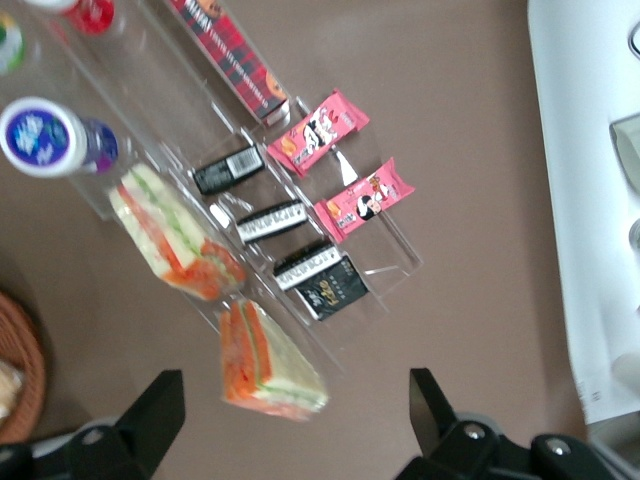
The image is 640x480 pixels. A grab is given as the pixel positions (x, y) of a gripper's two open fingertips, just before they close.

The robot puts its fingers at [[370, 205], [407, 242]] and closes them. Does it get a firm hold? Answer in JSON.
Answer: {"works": false, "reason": "finger_hits_object"}

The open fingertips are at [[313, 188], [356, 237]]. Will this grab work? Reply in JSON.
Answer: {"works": false, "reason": "blocked"}

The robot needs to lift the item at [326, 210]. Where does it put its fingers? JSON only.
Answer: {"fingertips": [[346, 177], [375, 219]]}

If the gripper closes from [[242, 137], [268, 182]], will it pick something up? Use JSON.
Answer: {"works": true}

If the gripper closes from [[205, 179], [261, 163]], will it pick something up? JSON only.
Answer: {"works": false, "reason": "too_narrow"}

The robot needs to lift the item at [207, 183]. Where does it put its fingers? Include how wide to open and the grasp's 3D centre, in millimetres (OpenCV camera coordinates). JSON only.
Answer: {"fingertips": [[221, 149], [244, 193]], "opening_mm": 52, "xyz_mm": [-98, -74, 414]}

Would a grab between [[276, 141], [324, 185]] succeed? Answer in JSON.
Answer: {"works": false, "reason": "blocked"}

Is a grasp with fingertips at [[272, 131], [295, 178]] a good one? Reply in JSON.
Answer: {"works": false, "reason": "finger_hits_object"}

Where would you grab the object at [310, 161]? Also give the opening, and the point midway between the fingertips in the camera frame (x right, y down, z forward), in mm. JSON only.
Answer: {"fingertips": [[299, 113], [333, 156]], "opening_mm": 68, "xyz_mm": [-9, -135, 493]}

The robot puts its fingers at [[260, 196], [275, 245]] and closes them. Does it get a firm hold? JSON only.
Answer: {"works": true}

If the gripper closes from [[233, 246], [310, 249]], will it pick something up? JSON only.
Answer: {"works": false, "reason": "slips"}

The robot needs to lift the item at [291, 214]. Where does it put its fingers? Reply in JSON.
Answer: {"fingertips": [[264, 197], [281, 241]]}

